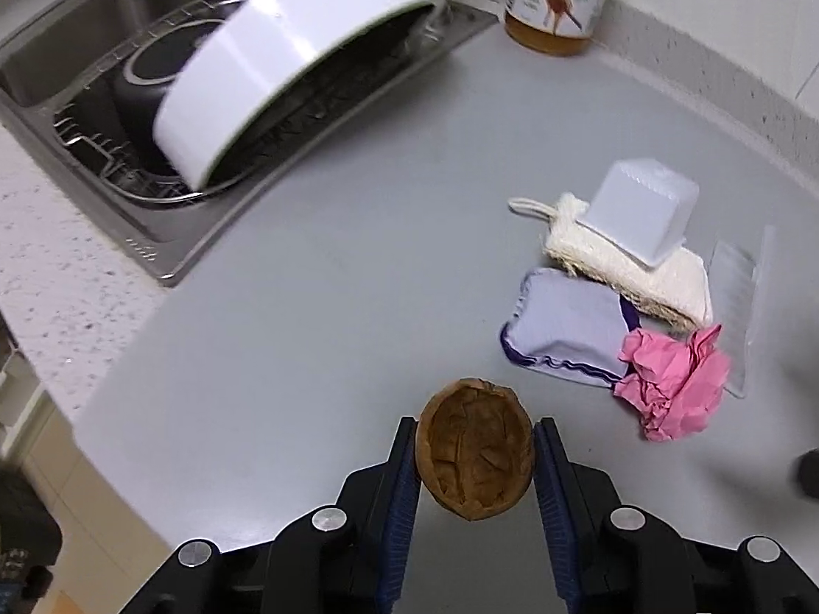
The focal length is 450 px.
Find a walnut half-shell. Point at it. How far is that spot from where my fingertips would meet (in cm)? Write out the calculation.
Where the fingertips would meet: at (476, 440), depth ~ 13.1 cm
Walnut half-shell: at (473, 441), depth ~ 11.6 cm
Ahead = object depth - fingertip depth = 11.6 - 13.1 = -1.5 cm
Right of the fingertips ~ -0.1 cm
Down from the fingertips ~ -0.4 cm
Total distance = sqrt(ahead**2 + right**2 + down**2) = sqrt((-1.5)**2 + (-0.1)**2 + (-0.4)**2) = 1.6 cm
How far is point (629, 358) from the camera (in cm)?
20.9
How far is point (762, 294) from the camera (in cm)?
28.0
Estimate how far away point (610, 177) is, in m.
0.221
